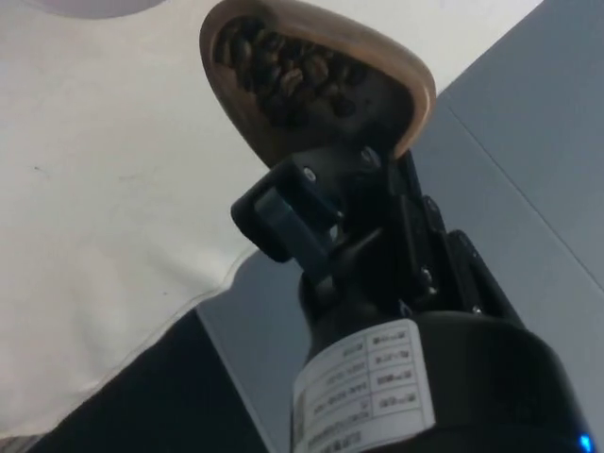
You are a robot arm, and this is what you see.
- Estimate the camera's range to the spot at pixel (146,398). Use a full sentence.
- The distance from the camera to the spot at pixel (146,398) is 134.5 centimeters.
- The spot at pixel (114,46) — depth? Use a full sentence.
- Relative to the camera, the spot at pixel (114,46) sits at a depth of 35.2 centimeters.
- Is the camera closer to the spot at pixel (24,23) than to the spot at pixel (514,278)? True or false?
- True.
